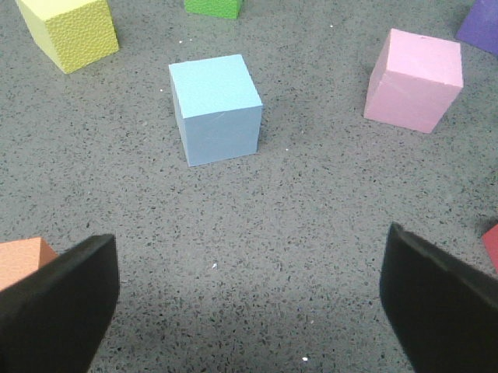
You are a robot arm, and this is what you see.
A gripper sweeps horizontally across the image from the right edge to the left edge. Which does it pass first, the matte lilac cube near [478, 31] or the grainy yellow cube near [73, 30]?
the matte lilac cube
On a mirror-reversed display of this view, which side of the grainy yellow cube near [73, 30] would the pale pink cube near [415, 79] show up on, right or left?
left
